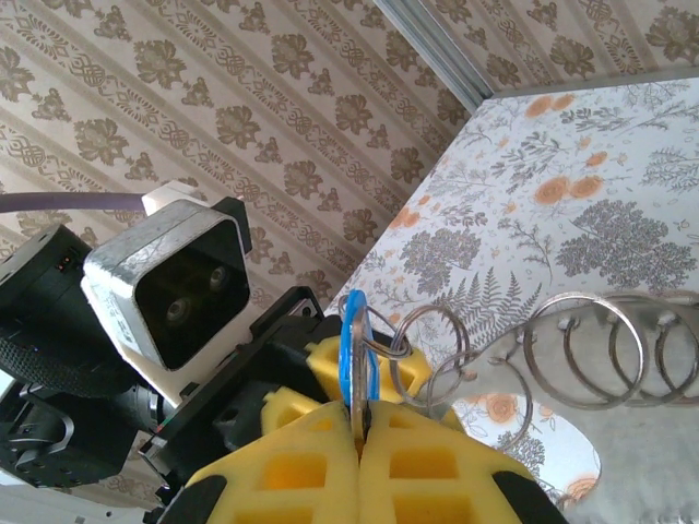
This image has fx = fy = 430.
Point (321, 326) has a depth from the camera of 0.18 meters.
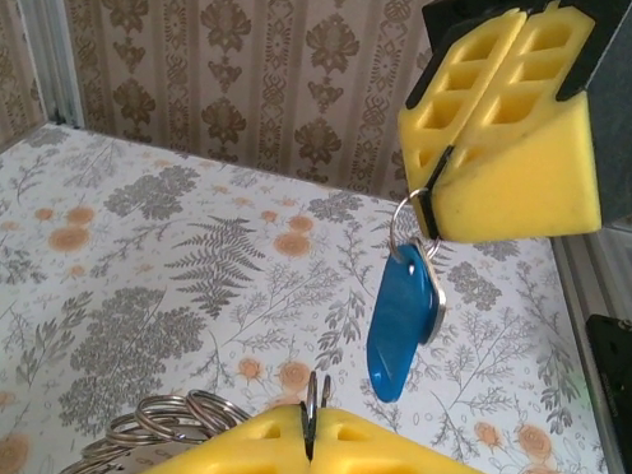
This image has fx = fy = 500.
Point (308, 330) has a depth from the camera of 0.46 meters.
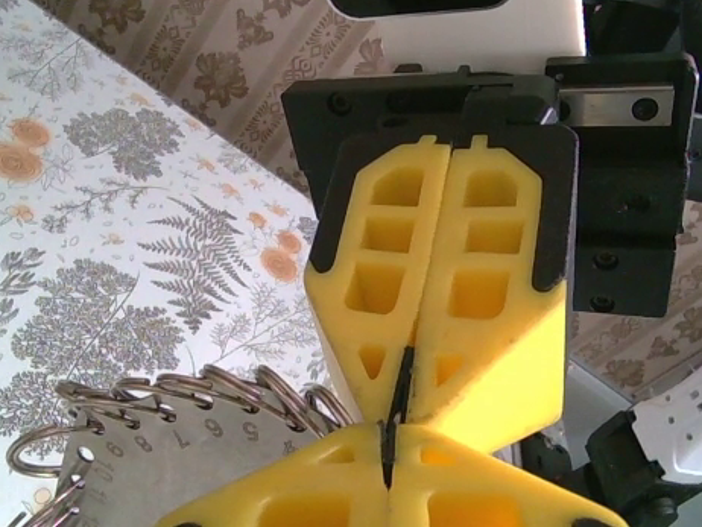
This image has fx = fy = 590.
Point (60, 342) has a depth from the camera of 0.39 meters.
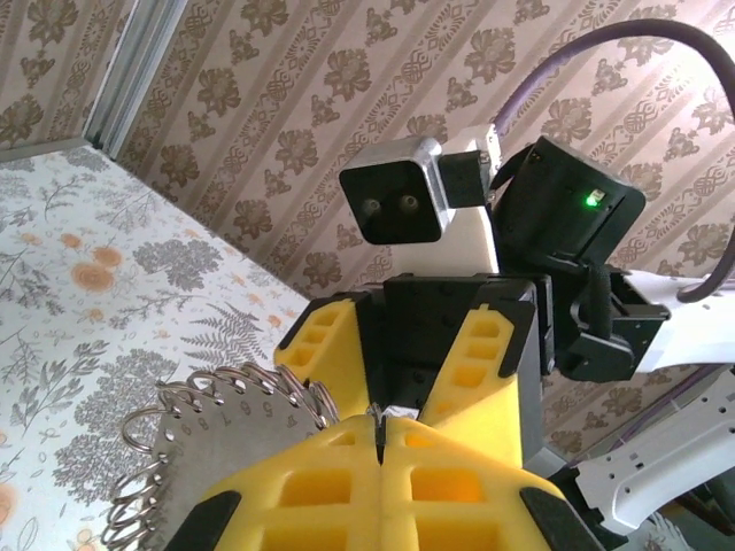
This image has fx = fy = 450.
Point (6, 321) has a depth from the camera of 0.38 meters.
